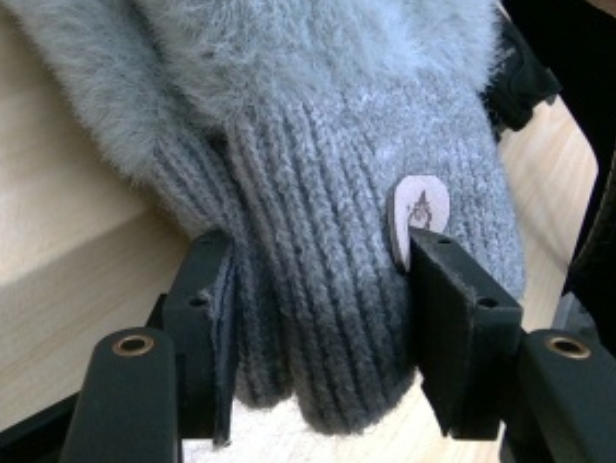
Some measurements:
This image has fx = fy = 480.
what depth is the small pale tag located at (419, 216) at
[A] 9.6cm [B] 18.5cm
[A]
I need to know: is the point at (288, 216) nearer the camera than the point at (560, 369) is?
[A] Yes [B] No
[B]
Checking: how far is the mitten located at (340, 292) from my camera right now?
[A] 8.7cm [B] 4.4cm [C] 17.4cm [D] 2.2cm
[A]
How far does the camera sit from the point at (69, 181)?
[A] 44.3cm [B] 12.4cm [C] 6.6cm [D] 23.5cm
[B]
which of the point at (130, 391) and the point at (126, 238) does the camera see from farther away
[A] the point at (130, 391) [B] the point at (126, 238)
[B]
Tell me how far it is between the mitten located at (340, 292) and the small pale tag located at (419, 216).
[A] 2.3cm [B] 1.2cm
[A]
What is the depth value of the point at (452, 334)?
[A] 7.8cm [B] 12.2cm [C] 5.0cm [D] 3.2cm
[A]
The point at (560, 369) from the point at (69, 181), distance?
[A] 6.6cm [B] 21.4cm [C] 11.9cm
[C]
